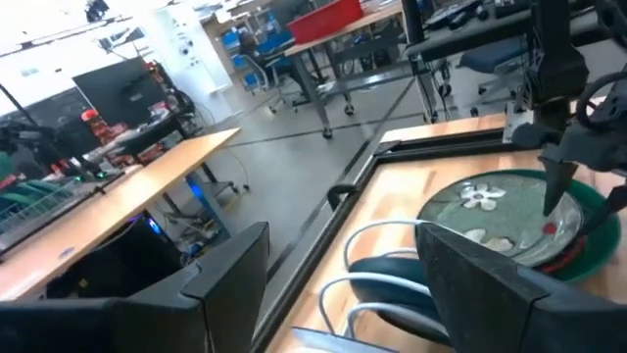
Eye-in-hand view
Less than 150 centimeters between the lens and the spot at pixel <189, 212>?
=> No
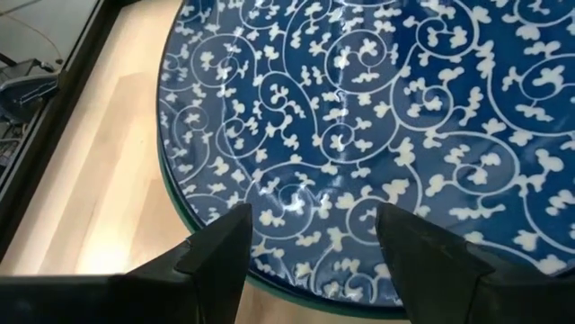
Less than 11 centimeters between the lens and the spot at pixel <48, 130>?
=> No
